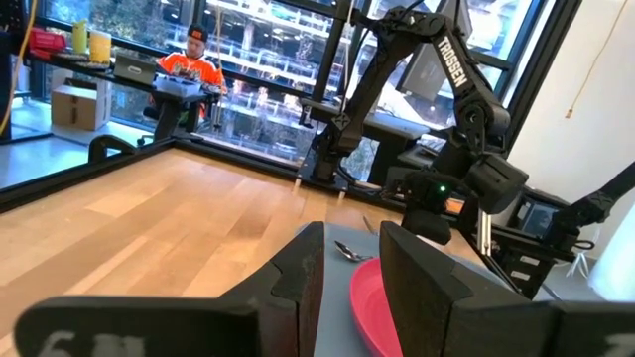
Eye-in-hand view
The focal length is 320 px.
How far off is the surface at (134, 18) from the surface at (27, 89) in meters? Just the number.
1.20

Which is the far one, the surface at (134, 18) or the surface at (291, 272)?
surface at (134, 18)

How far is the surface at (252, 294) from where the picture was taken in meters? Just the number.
0.06

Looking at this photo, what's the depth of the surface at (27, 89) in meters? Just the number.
2.99

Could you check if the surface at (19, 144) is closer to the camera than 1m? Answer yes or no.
no

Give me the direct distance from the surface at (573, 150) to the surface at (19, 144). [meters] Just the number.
4.45

